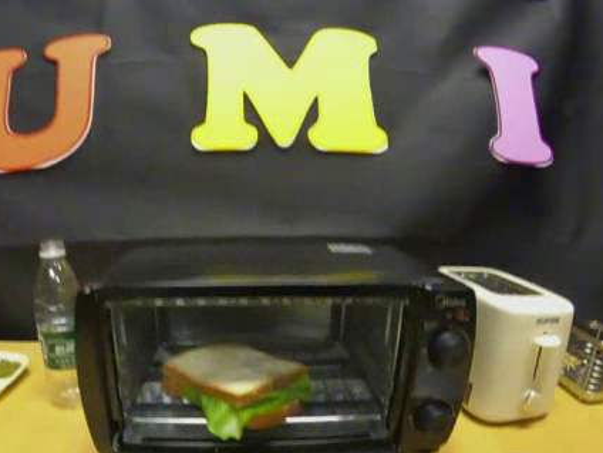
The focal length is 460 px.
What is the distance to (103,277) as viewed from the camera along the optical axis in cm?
34.9

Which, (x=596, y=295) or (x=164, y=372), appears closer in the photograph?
(x=164, y=372)

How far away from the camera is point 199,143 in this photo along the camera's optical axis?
74.1 cm

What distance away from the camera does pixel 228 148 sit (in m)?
0.750

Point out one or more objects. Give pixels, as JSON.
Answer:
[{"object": "black electric oven", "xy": [270, 352]}]

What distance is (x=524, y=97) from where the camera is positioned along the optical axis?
0.812 meters

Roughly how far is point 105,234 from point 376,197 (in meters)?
0.455

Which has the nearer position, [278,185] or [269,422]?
[269,422]

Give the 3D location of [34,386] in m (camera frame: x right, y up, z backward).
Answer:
(-0.341, -0.217, -0.472)

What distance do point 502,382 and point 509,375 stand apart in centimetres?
1.2

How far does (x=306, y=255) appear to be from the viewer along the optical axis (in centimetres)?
45.2

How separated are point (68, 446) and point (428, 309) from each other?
1.212ft

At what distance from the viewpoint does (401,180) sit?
2.586 feet

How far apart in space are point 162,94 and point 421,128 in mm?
451

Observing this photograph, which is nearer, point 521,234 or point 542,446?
point 542,446

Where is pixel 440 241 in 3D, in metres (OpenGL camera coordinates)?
(0.249, -0.020, -0.795)

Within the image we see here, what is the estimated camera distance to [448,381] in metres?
0.352

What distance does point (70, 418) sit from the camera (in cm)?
40.8
